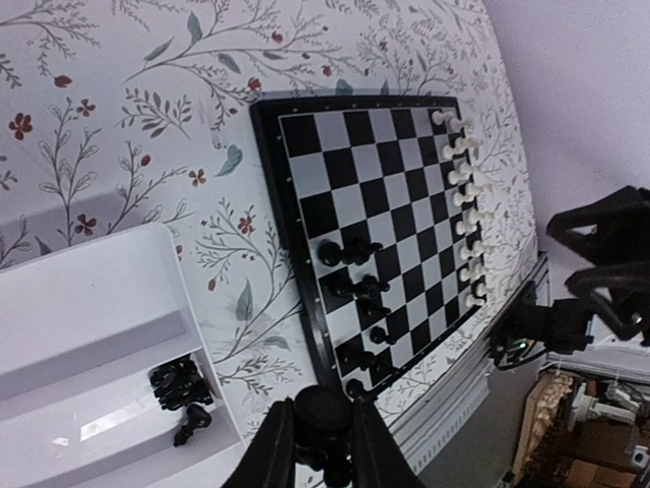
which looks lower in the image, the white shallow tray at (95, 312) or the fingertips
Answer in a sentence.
The fingertips are lower in the image.
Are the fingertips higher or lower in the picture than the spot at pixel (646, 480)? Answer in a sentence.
The fingertips are higher in the picture.
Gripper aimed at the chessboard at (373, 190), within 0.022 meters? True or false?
False.
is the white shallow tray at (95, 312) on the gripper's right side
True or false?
False.
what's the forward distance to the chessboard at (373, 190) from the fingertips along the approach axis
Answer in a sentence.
Ignoring sideways offset, the chessboard at (373, 190) is ahead of the fingertips along the approach axis by 229 millimeters.
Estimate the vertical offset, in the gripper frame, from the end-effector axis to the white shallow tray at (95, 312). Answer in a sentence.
In the end effector's frame, the vertical correction needed to align with the white shallow tray at (95, 312) is 34 millimeters down.
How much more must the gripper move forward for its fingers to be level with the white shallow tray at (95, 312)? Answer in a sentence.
The fingertips would draw level with the white shallow tray at (95, 312) after a forward move of 83 millimeters.
